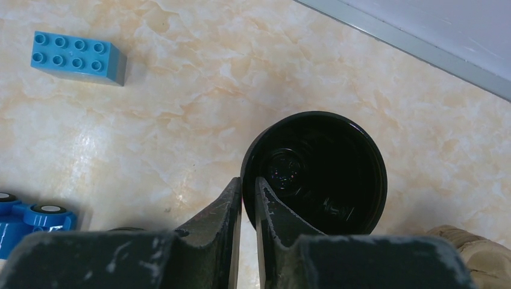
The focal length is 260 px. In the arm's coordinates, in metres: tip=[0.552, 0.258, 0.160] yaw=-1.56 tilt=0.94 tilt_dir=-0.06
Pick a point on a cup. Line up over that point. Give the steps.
Cup: pixel (319, 168)
Spot straight below the gripper: (238, 174)
Gap right in the picture ≈ 0.060 m
Gap up in the picture ≈ 0.007 m
Picture right, in the arm's axes = (cos(yaw), sin(yaw)) = (cos(-1.56), sin(-1.56)) = (0.011, -1.000)
Picture up, in the arm's axes = (-sin(yaw), cos(yaw)) = (1.000, 0.011)
Move = gap right * picture right + gap up * picture up = 0.060 * (0.011, -1.000) + 0.007 * (1.000, 0.011) = (0.008, -0.060) m
Target = tip + move = (0.552, 0.258) + (0.008, -0.060) = (0.560, 0.198) m
Distance to move = sqrt(0.008^2 + (-0.060)^2) = 0.061 m
Already lined up (within 0.02 m)? 0.061 >= 0.02, so no
